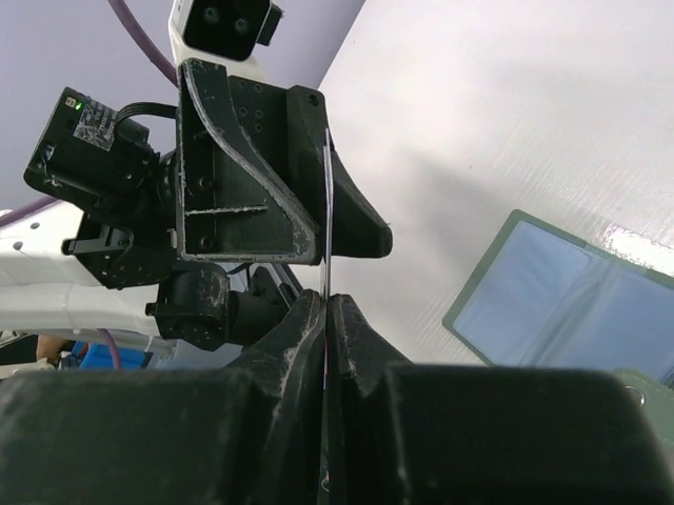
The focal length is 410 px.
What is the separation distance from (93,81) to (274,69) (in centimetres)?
26.5

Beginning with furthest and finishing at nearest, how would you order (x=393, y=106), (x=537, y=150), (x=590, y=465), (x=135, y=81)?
1. (x=135, y=81)
2. (x=393, y=106)
3. (x=537, y=150)
4. (x=590, y=465)

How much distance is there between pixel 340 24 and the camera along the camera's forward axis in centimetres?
67.4

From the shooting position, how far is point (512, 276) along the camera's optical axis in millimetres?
290

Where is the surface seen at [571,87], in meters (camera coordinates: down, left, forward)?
(-0.118, -0.173, 0.299)

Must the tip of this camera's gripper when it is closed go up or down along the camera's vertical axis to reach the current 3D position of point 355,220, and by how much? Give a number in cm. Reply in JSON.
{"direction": "up", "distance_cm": 3.2}

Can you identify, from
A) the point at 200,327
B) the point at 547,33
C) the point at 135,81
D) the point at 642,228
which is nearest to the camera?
the point at 642,228

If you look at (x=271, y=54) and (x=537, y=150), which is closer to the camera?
(x=537, y=150)

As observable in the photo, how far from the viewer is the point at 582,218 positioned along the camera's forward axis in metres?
0.26

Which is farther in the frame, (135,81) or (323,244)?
(135,81)

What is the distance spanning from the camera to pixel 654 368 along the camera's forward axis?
8.23 inches

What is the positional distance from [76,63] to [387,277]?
1.710 ft

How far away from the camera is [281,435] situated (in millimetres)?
49

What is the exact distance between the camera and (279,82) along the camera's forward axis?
2.237 ft

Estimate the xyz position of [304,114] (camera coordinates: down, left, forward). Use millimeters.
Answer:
(-76, 17, 232)

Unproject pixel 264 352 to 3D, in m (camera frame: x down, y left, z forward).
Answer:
(0.022, 0.015, 0.087)

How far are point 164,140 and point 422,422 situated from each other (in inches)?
27.79

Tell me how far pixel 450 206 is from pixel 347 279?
0.14 meters

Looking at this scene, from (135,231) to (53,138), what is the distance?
0.08 meters

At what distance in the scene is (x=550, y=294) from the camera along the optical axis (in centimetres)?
26.5

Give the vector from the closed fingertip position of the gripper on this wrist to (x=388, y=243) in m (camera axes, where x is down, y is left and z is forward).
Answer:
(-0.021, -0.027, 0.038)

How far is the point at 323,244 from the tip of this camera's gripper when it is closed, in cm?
2.6

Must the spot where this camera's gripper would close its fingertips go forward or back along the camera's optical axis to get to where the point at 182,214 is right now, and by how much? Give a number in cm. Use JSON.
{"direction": "forward", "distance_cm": 4.9}

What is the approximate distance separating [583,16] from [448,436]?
1.254ft

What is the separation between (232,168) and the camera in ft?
0.65

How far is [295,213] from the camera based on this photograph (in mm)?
166

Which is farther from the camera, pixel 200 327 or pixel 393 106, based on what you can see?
pixel 393 106
